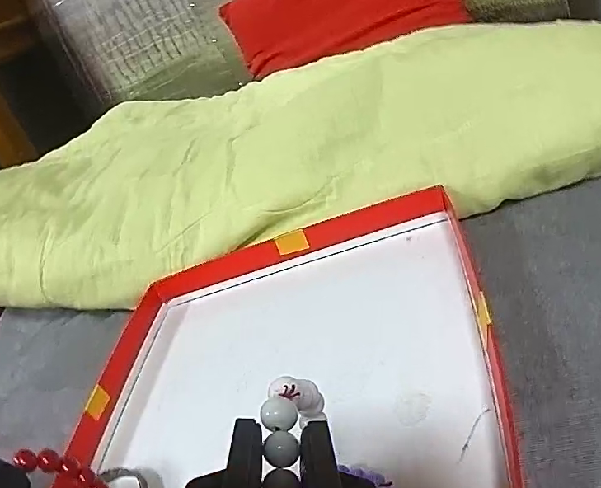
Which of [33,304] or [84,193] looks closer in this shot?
[33,304]

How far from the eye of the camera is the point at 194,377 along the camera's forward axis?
1.134 ft

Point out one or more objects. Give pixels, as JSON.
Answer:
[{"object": "tray", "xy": [495, 382]}, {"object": "white bracelet", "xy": [284, 462]}]

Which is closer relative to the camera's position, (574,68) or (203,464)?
(203,464)

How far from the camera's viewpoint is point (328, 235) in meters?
0.397

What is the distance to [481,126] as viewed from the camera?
1.208 feet

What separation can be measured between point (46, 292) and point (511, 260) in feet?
1.405

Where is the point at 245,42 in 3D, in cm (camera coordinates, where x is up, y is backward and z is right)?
(38.2, -90.0, -9.9)

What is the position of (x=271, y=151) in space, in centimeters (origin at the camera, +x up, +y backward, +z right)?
(8.3, -44.6, -2.5)

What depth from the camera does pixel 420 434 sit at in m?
0.233

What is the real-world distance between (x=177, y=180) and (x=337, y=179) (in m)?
0.162

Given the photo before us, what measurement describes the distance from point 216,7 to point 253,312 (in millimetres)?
755

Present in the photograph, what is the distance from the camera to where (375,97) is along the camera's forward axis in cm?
45.1

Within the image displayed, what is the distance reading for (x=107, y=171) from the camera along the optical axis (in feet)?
1.861

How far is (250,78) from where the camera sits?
985 mm

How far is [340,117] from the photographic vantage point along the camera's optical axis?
446mm

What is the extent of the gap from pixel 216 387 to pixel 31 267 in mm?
271

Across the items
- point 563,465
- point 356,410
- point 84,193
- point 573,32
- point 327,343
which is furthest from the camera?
point 84,193
